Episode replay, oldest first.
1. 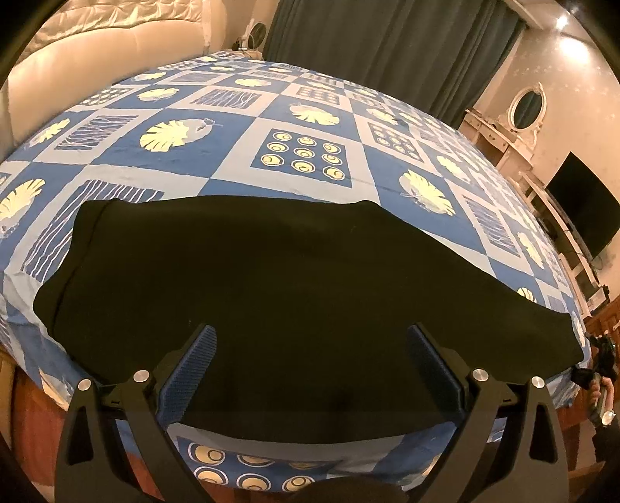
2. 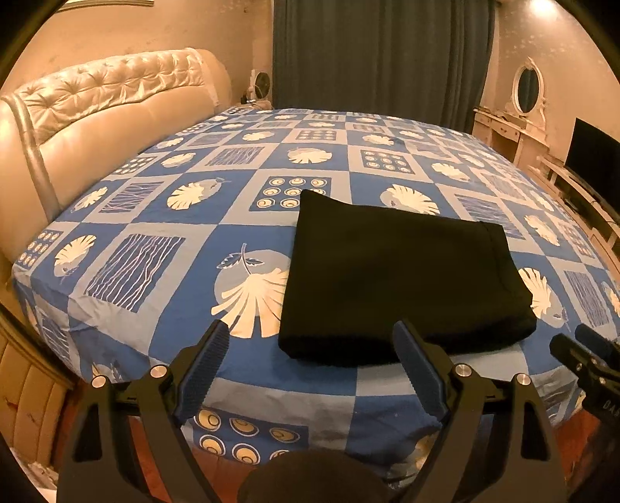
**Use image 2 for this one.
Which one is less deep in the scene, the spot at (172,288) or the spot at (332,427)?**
The spot at (332,427), by the look of it.

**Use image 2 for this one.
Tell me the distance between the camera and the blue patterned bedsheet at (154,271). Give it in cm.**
About 28.9 cm.

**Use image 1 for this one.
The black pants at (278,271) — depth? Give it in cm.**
It's 18.2 cm away.

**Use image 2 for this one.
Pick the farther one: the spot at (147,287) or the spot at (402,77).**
That would be the spot at (402,77).

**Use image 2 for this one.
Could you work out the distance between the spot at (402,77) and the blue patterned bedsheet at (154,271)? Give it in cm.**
Somewhere around 308.8 cm.

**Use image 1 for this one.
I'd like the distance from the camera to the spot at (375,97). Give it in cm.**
Roughly 97.9 cm.

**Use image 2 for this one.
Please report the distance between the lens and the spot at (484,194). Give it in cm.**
50.5 cm from the camera.

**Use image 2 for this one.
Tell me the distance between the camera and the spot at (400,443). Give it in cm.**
Depth: 17.0 cm.

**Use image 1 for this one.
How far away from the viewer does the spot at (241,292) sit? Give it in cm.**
Close to 16.2 cm.

